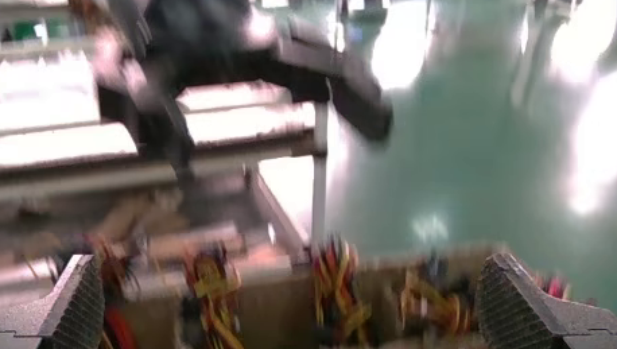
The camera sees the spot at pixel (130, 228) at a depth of 154 cm.
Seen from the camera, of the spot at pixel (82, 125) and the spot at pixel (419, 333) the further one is the spot at pixel (82, 125).
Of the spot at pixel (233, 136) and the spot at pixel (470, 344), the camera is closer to the spot at pixel (470, 344).
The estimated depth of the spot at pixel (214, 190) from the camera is 174 cm.
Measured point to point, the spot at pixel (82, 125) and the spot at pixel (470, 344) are 90 cm apart.
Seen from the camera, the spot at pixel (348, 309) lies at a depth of 48 cm.
